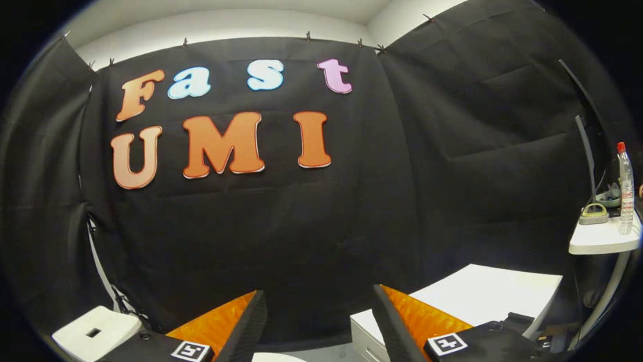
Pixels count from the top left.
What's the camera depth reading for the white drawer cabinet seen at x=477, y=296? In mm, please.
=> 458 millimeters
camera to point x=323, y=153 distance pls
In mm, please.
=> 1226 millimeters
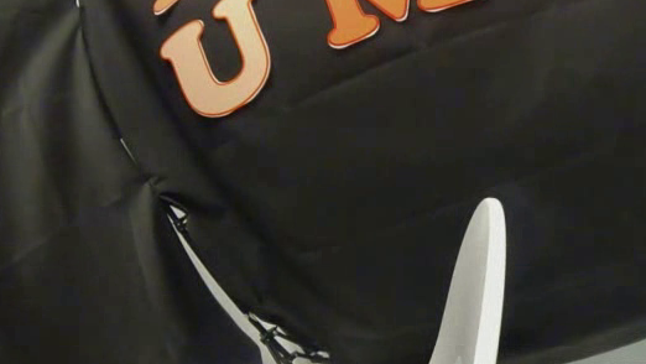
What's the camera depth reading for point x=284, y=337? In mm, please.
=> 1578 millimeters
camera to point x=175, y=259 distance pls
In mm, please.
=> 1339 millimeters
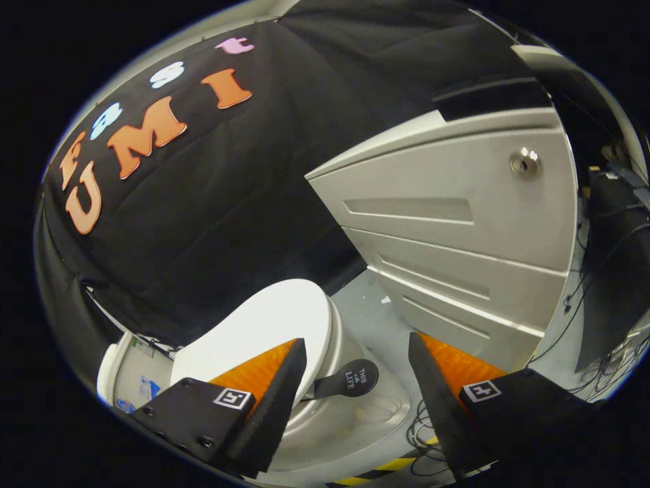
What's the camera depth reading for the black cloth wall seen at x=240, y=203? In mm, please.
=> 1078 millimeters
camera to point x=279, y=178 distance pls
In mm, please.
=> 1105 millimeters
